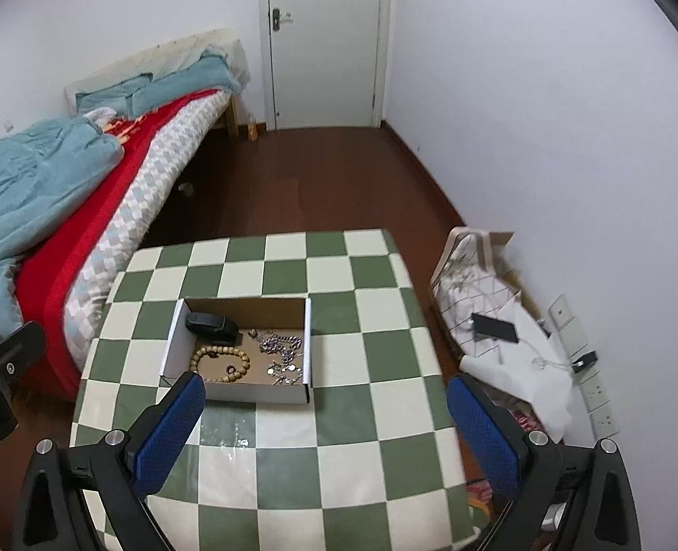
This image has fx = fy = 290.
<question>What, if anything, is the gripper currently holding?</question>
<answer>Nothing.</answer>
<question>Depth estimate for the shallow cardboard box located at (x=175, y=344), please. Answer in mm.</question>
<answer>323 mm</answer>
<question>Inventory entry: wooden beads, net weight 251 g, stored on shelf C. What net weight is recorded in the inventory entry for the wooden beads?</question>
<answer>251 g</answer>
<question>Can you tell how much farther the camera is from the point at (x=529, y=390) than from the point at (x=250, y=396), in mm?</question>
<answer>209 mm</answer>
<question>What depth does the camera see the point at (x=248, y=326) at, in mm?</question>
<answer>411 mm</answer>
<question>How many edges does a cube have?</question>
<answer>A cube has twelve edges.</answer>
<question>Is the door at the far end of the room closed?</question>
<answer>Yes, it is closed.</answer>
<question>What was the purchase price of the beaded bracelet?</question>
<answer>The price of the bracelet cannot be determined from the photo.</answer>
